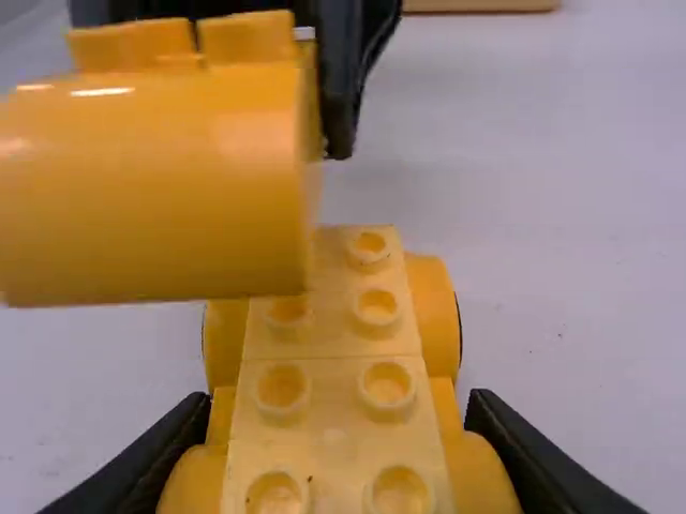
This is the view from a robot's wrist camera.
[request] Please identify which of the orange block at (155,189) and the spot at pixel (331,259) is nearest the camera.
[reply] orange block at (155,189)
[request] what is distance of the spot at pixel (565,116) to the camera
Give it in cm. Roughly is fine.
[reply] 22
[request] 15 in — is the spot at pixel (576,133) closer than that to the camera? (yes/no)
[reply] yes
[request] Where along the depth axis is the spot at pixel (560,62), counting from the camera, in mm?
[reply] 275
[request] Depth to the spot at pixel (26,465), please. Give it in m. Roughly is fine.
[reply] 0.10
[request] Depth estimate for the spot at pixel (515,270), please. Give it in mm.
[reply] 143
